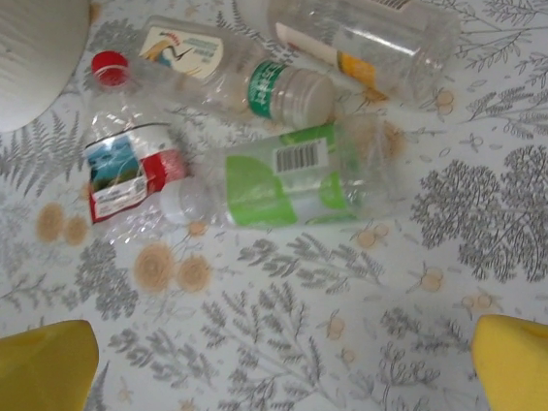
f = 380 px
Operator: If the green-labelled bottle at (288,178) should be pushed away from the red-capped bottle at (127,178), do the fingers go on its right or left side in the camera image?
Robot: left
Operator: Splitting the image with a vertical line between the red-capped bottle at (127,178) and the white-and-green-labelled bottle at (229,78), is the white-and-green-labelled bottle at (229,78) in the left or right part?
Robot: right
